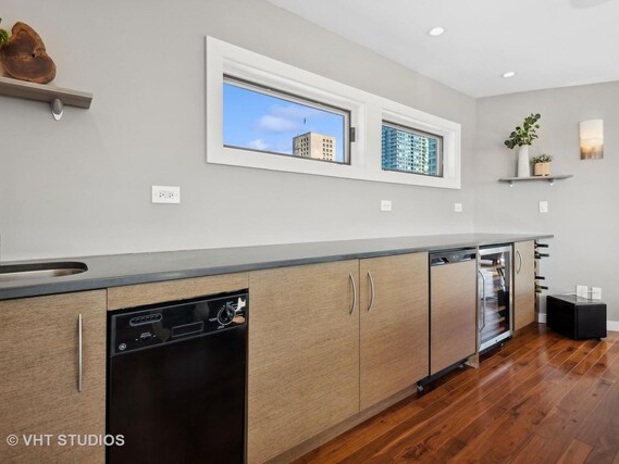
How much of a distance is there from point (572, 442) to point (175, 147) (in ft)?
7.98

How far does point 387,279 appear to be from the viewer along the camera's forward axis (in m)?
2.03

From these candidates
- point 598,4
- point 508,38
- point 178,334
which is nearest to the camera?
point 178,334

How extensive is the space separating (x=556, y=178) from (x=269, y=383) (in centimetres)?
373

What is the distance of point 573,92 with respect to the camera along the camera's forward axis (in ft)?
12.4

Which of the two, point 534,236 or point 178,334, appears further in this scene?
point 534,236

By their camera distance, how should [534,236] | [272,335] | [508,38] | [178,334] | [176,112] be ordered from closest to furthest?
[178,334] → [272,335] → [176,112] → [508,38] → [534,236]

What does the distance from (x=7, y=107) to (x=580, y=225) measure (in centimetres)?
452

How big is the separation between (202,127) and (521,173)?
3361mm

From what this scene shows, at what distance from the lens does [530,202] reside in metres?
4.04

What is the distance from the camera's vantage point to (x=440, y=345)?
2.42 m

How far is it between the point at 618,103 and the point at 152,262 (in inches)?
171

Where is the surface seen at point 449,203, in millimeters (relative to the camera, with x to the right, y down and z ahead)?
(1449, -291, 3895)

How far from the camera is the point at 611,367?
8.94ft

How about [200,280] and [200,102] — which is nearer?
[200,280]

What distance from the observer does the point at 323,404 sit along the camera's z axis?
1.76 m

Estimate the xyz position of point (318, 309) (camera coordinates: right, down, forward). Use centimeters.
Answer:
(4, 35, 171)

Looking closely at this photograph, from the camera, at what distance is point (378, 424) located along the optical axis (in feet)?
6.65

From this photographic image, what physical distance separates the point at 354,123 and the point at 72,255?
6.84 ft

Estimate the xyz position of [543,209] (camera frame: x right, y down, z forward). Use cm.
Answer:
(246, -24, 395)

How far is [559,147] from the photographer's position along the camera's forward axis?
3.85 metres

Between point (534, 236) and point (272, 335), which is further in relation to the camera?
point (534, 236)

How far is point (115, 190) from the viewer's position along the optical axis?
1.76m
